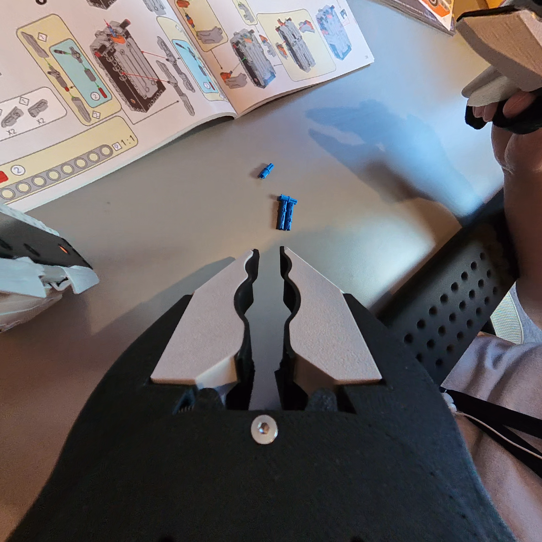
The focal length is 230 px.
Find the distance between the grey-and-black brick assembly seen at <35, 255> and the camera. Answer in cm. A rough figure will do. Digits only.
9

Quick one: the point at <351, 194> or the point at <171, 249>, which is farther out from the camera?
point at <351, 194>

What's the distance from my viewpoint to the grey counter seen at <176, 234> (cm)? A rough figure will do. Digits only.
16

checking depth order, the point at <115, 348> or the point at <494, 118> nearer the camera?
point at <115, 348>

Please tell me whether the point at <85, 79> or the point at <400, 347> is farther from the camera.
point at <85, 79>

